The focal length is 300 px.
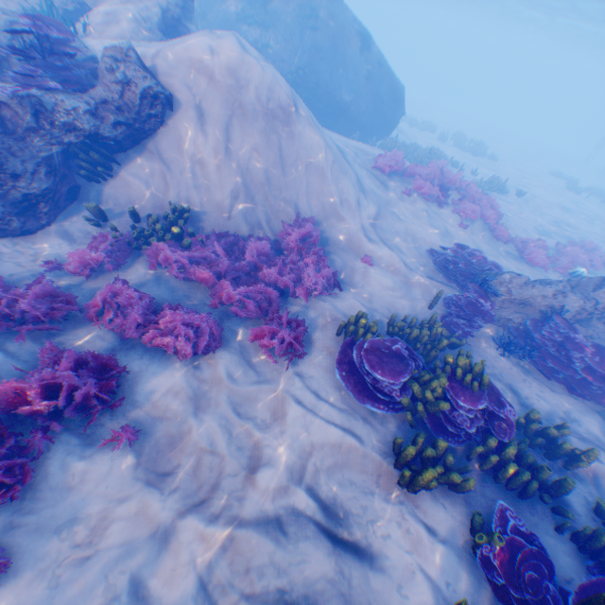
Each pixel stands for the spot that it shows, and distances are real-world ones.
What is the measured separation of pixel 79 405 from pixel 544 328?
9.96m

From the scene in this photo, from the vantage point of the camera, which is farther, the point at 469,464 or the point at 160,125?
the point at 160,125

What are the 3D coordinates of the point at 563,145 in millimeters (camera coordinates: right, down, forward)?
(55300, -33300, 64000)

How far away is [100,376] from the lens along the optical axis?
458 centimetres

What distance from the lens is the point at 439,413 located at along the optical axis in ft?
19.0

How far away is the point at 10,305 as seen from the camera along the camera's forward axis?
5098 millimetres

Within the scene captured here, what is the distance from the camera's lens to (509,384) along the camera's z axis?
23.5 ft

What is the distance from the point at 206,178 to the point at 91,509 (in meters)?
7.10

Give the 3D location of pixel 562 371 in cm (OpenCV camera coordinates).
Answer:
(655, 175, 761)

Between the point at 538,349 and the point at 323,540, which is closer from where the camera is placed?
the point at 323,540

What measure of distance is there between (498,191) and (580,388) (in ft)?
55.1

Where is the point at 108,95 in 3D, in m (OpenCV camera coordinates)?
(-4.38, -4.68, 6.83)

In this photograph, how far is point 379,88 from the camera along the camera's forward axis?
1695 cm

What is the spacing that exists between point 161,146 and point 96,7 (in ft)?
26.1

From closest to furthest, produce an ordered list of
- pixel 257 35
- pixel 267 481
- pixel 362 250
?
1. pixel 267 481
2. pixel 362 250
3. pixel 257 35

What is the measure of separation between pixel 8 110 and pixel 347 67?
15.3m

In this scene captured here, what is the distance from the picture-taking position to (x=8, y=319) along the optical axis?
5035mm

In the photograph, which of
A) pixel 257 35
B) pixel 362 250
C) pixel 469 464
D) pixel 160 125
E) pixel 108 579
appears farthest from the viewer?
pixel 257 35

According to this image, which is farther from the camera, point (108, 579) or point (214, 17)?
point (214, 17)

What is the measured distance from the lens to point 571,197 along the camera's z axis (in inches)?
955

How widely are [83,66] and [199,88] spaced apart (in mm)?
2819

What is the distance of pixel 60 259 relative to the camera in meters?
6.60

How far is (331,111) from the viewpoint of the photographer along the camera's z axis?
16.7 m
